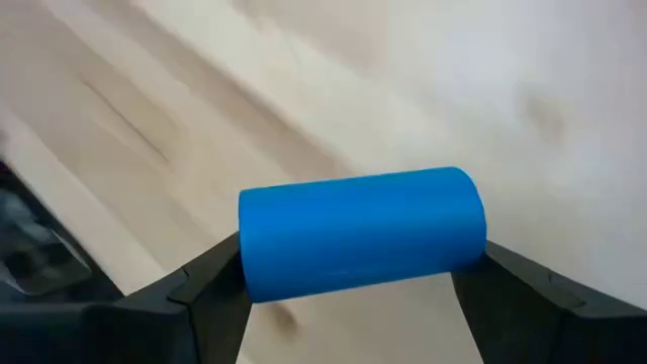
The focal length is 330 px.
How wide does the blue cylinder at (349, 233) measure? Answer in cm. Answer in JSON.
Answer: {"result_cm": 2.8}
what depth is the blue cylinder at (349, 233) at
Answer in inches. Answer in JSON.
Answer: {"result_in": 3.2}
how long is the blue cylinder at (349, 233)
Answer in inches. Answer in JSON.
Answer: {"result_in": 2.5}
